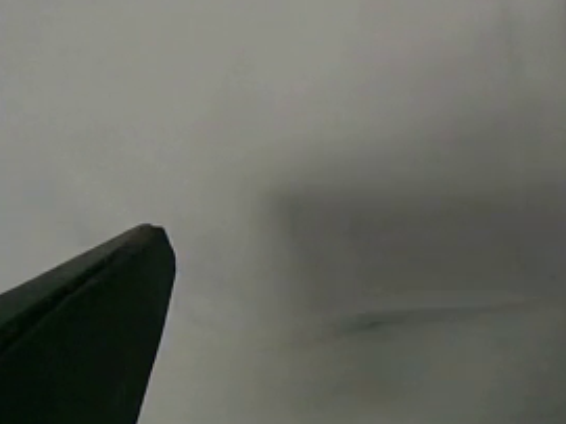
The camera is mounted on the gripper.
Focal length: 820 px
How far away from the viewer does pixel column 65, row 276 sit? A rough figure will do.
=> 120 mm
How far away from the viewer does pixel column 40, row 15 sit? A rough figure will do.
=> 196 mm
How far away from the viewer does pixel column 539, row 67 sit? A rough figure will do.
=> 163 mm
How far away from the viewer does pixel column 239, row 360 sit? A rough figure will do.
=> 214 mm
How far away from the viewer does pixel column 425, row 1 sit? A rough figure will do.
=> 166 mm
How far away from the viewer does pixel column 310, row 364 sit? A rough figure will do.
=> 208 mm
Tell me the distance from the viewpoint to pixel column 406, row 414. A rough figure will do.
=> 204 mm
